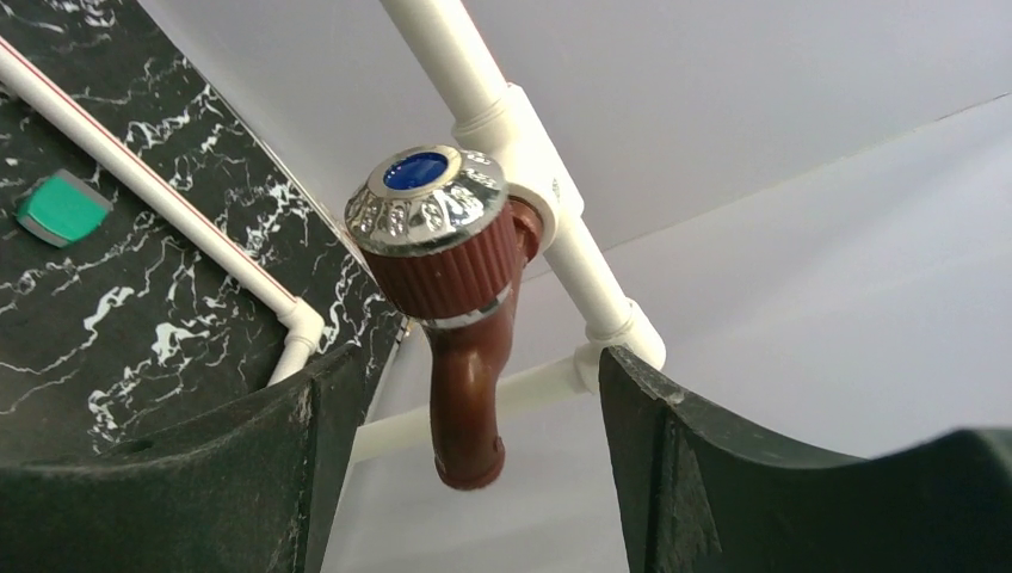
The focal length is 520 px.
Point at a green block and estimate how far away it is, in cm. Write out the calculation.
Location: (65, 209)
Edges: (42, 239), (84, 184)
Apparent size = √((84 - 42)² + (239 - 184)²) = 69 px
Actual size ≈ 5.3 cm
Depth = focal length · actual size / apparent size = 520 · 5.3 / 69 = 39.9 cm
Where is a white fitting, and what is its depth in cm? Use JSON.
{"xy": [23, 78], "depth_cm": 39.5}
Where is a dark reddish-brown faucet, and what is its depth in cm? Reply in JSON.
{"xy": [444, 233], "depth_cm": 10.7}
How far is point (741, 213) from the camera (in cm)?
62.5
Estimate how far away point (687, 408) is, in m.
0.093
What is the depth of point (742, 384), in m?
0.437
